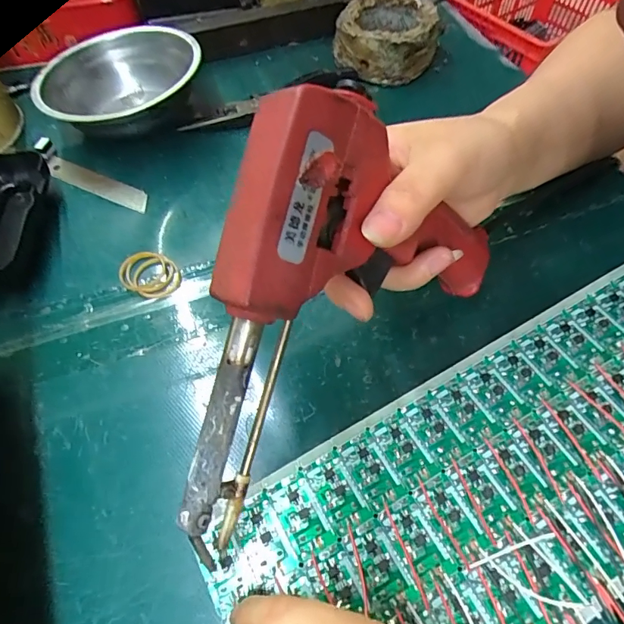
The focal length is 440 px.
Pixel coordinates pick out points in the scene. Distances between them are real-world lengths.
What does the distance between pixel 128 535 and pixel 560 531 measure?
19.8 cm

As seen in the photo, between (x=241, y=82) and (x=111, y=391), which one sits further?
(x=241, y=82)

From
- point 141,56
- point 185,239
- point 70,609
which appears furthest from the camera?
point 141,56

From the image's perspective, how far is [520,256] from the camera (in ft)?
0.941

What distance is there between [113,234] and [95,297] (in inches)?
2.05

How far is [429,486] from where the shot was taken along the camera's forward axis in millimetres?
207

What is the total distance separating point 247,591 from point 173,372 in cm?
11.7

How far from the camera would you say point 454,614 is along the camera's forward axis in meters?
0.181

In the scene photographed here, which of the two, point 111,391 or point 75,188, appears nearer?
point 111,391

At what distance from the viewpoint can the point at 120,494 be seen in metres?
0.220

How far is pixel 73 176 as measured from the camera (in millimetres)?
330

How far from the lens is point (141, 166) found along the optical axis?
327 millimetres

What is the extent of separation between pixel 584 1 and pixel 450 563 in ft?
6.091

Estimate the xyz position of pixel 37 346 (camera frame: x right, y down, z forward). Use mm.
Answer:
(-162, 20, 261)

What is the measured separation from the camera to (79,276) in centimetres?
28.9

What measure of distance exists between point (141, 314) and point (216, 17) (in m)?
0.286

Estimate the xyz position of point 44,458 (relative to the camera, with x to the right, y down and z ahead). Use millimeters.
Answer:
(-139, 76, 229)

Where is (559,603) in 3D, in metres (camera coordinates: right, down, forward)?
(0.102, 0.120, 0.182)

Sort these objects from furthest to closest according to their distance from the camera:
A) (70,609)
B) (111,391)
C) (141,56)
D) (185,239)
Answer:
(141,56) > (185,239) > (111,391) > (70,609)

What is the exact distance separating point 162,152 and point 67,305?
136 mm

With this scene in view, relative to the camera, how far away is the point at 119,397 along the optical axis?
24.4cm

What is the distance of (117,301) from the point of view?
0.901 ft
